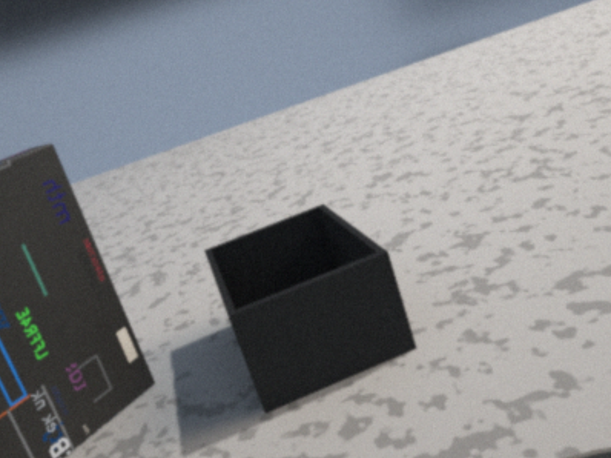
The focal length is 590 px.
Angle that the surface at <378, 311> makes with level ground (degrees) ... 90
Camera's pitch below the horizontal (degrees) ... 20
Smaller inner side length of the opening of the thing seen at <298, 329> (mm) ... 55
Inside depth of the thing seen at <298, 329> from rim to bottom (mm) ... 37
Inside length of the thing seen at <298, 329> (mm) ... 71
